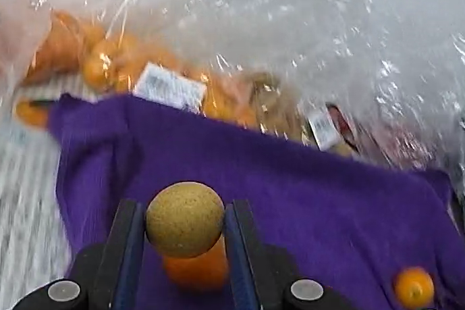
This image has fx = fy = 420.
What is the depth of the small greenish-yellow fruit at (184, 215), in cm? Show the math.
Actual size ≈ 2.3 cm
Edges: (184, 182), (184, 258)
Size in the image = 258 - 182 = 76 px
Distance from the camera = focal length * actual size / size in the image = 420 * 2.3 / 76 = 12.7 cm
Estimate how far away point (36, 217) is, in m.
0.238
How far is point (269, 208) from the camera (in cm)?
31.6
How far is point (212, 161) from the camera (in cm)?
32.8
